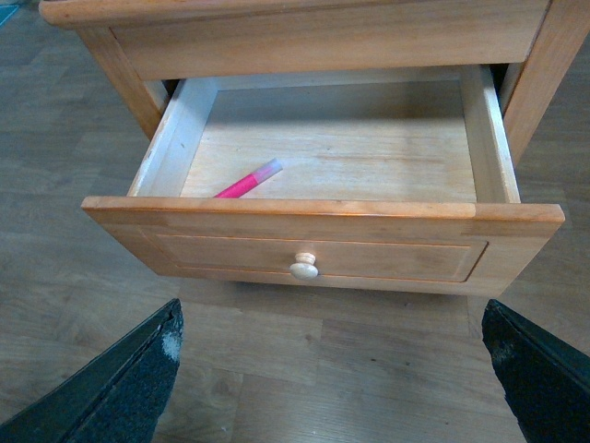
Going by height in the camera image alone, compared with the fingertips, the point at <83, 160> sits higher.
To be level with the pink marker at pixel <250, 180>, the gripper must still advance 0.312 m.
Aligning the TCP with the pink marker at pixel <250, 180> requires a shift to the left.
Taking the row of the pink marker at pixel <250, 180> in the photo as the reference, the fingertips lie below it.
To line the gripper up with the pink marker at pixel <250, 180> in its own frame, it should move 0.061 m left and 0.095 m down.
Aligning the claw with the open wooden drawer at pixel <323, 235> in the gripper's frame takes 0.013 m right and 0.084 m down.
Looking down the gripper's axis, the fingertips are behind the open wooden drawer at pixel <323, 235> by 0.174 m.
